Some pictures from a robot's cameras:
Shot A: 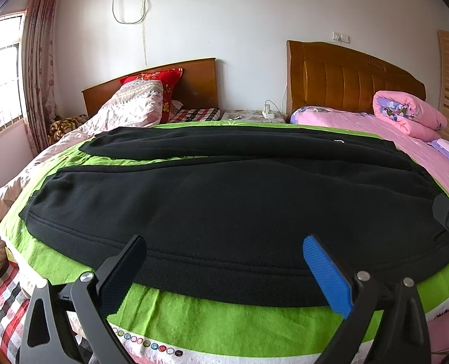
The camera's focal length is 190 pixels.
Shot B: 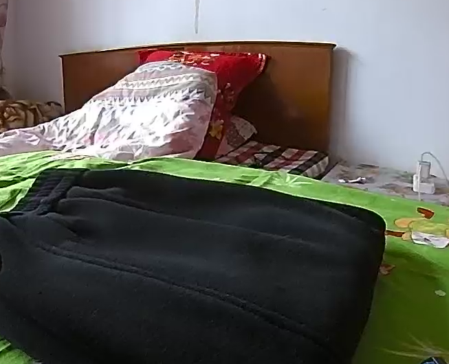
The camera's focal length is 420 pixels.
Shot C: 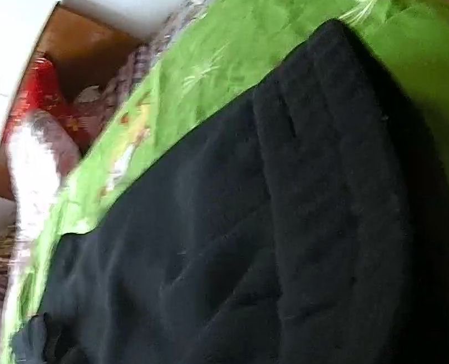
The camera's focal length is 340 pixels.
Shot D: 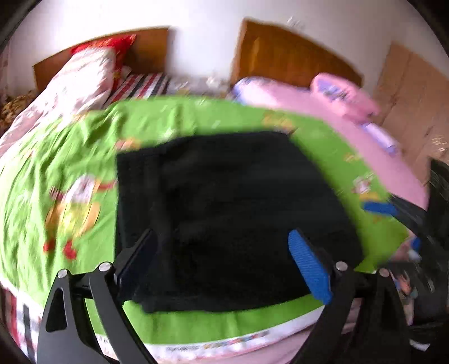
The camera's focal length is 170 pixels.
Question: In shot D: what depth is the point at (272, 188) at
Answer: It's roughly 202 millimeters from the lens.

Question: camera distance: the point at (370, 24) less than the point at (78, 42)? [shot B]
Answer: Yes

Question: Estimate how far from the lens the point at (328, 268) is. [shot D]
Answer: The depth is 73 millimeters.

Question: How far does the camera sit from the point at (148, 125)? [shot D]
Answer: Depth: 349 millimeters.

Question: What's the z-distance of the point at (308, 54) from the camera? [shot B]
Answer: Roughly 1725 millimeters from the viewpoint.

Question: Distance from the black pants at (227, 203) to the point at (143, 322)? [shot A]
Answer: They're about 163 millimeters apart.

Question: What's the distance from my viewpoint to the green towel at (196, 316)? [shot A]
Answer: It's roughly 133 millimeters from the lens.

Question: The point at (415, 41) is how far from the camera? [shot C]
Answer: Estimated at 134 millimeters.

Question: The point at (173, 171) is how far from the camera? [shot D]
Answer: Looks like 184 millimeters.

